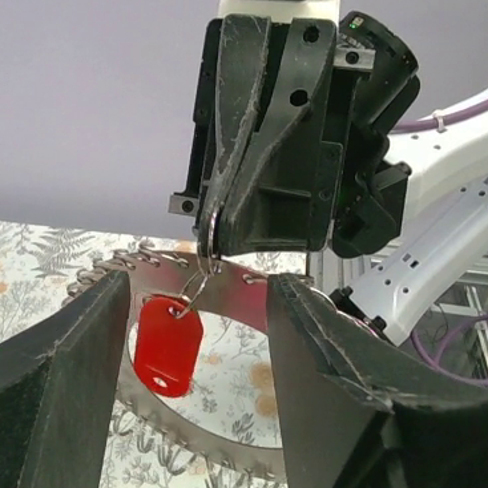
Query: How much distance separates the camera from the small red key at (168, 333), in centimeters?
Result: 15.9 cm
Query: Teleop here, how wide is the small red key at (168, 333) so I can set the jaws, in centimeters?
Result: 1.9 cm
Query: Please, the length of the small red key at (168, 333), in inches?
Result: 1.2 in
